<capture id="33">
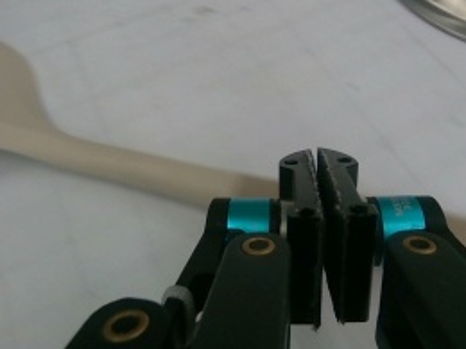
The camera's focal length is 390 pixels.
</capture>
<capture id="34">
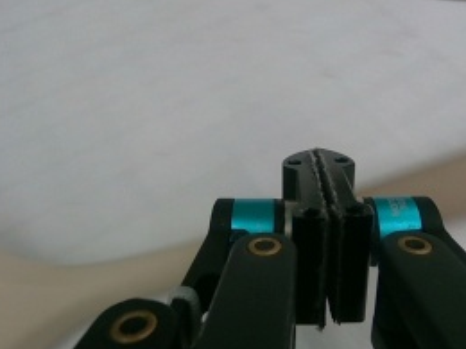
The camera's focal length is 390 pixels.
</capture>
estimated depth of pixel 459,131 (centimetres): 14.3
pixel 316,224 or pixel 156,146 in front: pixel 316,224
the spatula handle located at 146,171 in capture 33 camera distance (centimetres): 14.3
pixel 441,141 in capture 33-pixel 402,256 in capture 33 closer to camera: pixel 402,256 in capture 33
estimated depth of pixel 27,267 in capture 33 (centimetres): 13.5
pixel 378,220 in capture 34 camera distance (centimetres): 7.3
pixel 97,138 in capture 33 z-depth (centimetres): 15.9
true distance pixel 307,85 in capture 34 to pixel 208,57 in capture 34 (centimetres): 4.8
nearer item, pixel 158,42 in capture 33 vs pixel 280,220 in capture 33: pixel 280,220 in capture 33
